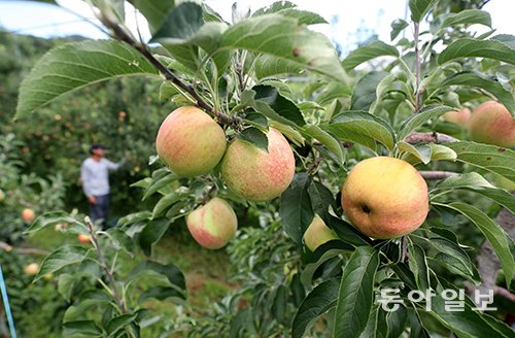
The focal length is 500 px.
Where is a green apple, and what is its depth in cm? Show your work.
Location: (259, 168)
Edges: (224, 179), (294, 157)
Apparent size = √((294 - 224)² + (179 - 157)²) = 73 px
Physical size ≈ 6.9 cm
Distance = focal length · physical size / apparent size = 500 · 6.9 / 73 = 47.3 cm
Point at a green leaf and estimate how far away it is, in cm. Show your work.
Location: (77, 71)
Edges: (20, 90), (136, 52)
Apparent size = √((136 - 20)² + (90 - 52)²) = 122 px
Physical size ≈ 9.7 cm
Distance = focal length · physical size / apparent size = 500 · 9.7 / 122 = 39.8 cm
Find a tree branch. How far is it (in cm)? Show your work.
Location: (166, 71)
Edges: (101, 18), (235, 124)
Apparent size = √((235 - 101)² + (124 - 18)²) = 171 px
Physical size ≈ 12.7 cm
Distance = focal length · physical size / apparent size = 500 · 12.7 / 171 = 37.1 cm
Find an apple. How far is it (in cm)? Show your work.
Location: (385, 198)
Edges: (343, 186), (427, 209)
Apparent size = √((427 - 343)² + (209 - 186)²) = 87 px
Physical size ≈ 8.2 cm
Distance = focal length · physical size / apparent size = 500 · 8.2 / 87 = 47.1 cm
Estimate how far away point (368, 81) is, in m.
0.604
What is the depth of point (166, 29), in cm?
34.1
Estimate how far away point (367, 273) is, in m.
0.462
